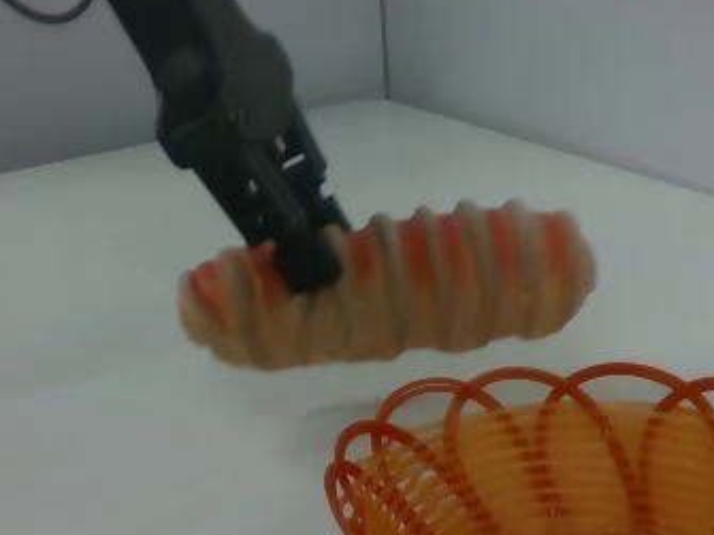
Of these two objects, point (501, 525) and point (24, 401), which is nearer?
point (501, 525)

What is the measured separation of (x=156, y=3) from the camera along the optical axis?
1.315ft

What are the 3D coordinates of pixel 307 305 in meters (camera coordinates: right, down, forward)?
(-0.017, 0.013, 0.440)

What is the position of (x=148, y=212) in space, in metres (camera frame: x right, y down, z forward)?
(-0.127, -0.034, 0.781)

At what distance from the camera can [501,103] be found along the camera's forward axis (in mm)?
890

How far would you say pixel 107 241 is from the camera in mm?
731

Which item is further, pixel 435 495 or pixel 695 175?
pixel 695 175

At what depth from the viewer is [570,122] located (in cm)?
82.5

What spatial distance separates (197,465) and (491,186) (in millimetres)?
358

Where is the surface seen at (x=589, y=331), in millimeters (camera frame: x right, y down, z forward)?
(99, 27, 556)

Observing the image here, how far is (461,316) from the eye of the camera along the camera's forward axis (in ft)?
1.459

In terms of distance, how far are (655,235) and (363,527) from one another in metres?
0.363

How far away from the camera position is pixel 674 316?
566mm

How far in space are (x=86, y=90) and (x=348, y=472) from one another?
23.82 inches

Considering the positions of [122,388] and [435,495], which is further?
[122,388]

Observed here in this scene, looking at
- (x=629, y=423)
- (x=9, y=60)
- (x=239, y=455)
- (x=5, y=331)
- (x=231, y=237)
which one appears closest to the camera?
(x=629, y=423)

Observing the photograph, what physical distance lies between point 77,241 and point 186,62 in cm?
35.2

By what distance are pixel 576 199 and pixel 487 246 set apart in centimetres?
30.5

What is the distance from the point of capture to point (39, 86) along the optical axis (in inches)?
35.82

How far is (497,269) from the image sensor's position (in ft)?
1.451

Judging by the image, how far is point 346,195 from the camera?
0.781 meters

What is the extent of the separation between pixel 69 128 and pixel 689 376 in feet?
1.831

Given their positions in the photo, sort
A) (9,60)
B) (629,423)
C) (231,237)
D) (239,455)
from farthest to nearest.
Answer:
(9,60), (231,237), (239,455), (629,423)
